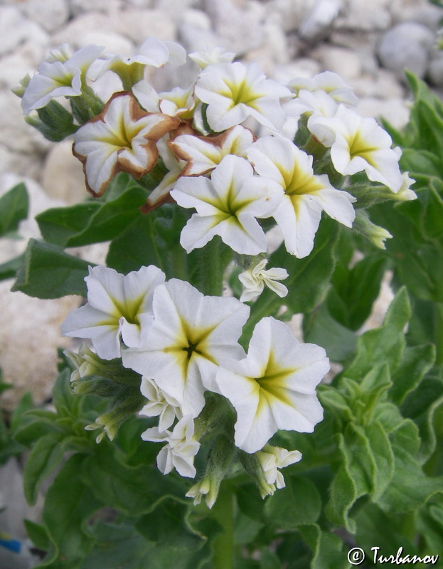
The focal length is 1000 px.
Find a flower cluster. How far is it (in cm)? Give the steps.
Location: (227, 198)
Endpoints: (206, 52), (213, 500)
Span in the image = √((213 - 206)² + (500 - 52)²) = 448 px
True span ≈ 4.3 cm
Distance = focal length · true span / span in the image = 1000 · 4.3 / 448 = 9.6 cm
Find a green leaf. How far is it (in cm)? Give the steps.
Location: (92, 219)
Endpoints: (41, 233), (145, 200)
Span in the image = √((145 - 41)² + (233 - 200)²) = 109 px
True span ≈ 1.2 cm
Distance = focal length · true span / span in the image = 1000 · 1.2 / 109 = 11.0 cm
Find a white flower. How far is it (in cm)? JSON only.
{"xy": [188, 341], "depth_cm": 9.2}
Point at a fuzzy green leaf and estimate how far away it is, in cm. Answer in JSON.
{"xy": [53, 267], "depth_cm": 11.0}
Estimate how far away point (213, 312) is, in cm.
9.1
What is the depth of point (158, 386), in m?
0.089
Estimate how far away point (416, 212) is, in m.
0.125
